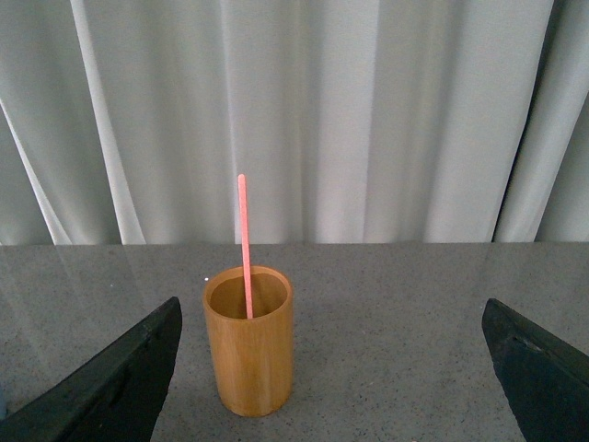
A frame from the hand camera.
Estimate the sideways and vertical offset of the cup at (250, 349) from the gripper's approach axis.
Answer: Left: 4.8 cm, down: 18.5 cm.
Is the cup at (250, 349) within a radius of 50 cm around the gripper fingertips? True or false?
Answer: True.
